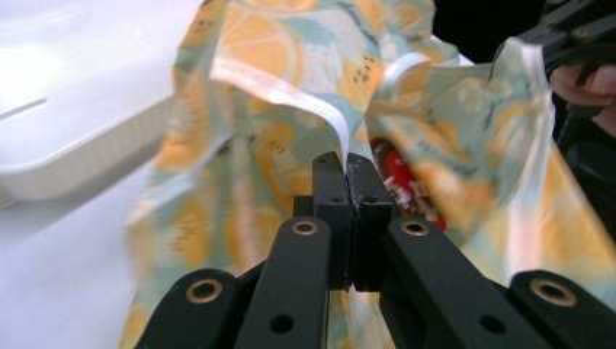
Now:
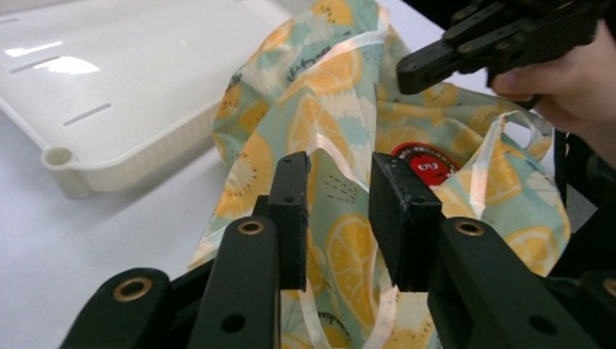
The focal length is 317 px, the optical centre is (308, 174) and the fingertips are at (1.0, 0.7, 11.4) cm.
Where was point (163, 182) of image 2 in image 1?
[107, 188]
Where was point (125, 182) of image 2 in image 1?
[59, 188]
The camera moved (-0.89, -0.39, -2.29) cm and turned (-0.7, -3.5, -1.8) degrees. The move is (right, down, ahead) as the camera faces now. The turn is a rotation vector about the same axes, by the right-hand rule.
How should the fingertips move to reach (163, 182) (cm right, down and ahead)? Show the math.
Same point in image 1: (107, 188)
Lens distortion: small
With the camera's turn undone = (107, 188) rotated by (0.7, 3.5, 1.8) degrees = (133, 178)
Shift in x = 133 − 163 = -30 px
Pixels from centre = 133 − 308 = -175 px
Depth = (focal length × move right − pixels from centre × move ahead) / shift = (317 × (-0.89) − (-175) × (-2.29)) / (-30) = (-282.13 − 400.75) / (-30) = -682.88 / (-30) = 22.8 cm
Right of the camera = (x − centre x) × depth / focal length = (163 − 308) × 22.8 / 317 = -10.4 cm
Down from the camera = (y − centre y) × depth / focal length = (182 − 174) × 22.8 / 317 = 0.6 cm
From the fingertips = (right, down, depth) − fingertips = (-10.4, 0.6, 22.8) − (1.0, 0.7, 11.4) = (-11.4, -0.1, 11.4) cm
Between the fingers? no
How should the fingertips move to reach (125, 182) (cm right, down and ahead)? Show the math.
Same point in image 1: (59, 188)
Lens distortion: small
With the camera's turn undone = (59, 188) rotated by (0.7, 3.5, 1.8) degrees = (89, 176)
Shift in x = 89 − 125 = -36 px
Pixels from centre = 89 − 308 = -219 px
Depth = (focal length × move right − pixels from centre × move ahead) / shift = (317 × (-0.89) − (-219) × (-2.29)) / (-36) = (-282.13 − 501.51) / (-36) = -783.64 / (-36) = 21.8 cm
Right of the camera = (x − centre x) × depth / focal length = (125 − 308) × 21.8 / 317 = -12.6 cm
Down from the camera = (y − centre y) × depth / focal length = (182 − 174) × 21.8 / 317 = 0.6 cm
From the fingertips = (right, down, depth) − fingertips = (-12.6, 0.6, 21.8) − (1.0, 0.7, 11.4) = (-13.6, -0.1, 10.4) cm
Between the fingers? no
